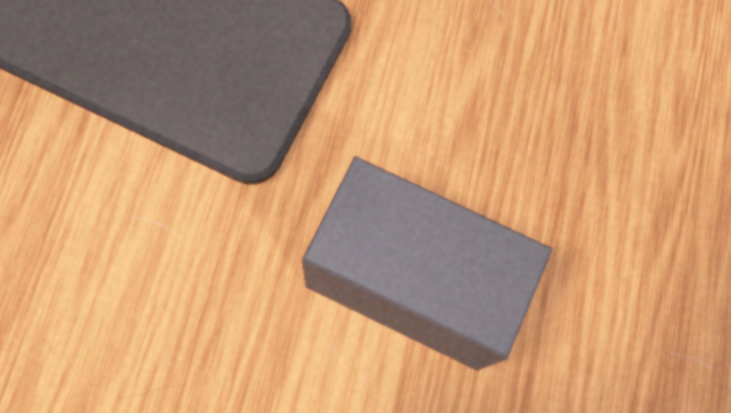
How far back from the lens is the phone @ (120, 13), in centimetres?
Roughly 29.8 centimetres.
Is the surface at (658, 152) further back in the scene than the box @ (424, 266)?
yes
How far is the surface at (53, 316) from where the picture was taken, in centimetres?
28.0 centimetres.
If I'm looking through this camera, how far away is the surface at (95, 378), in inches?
10.9 inches, roughly.
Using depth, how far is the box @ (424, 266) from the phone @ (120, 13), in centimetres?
Roughly 14.5 centimetres.
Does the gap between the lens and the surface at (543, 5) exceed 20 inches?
no
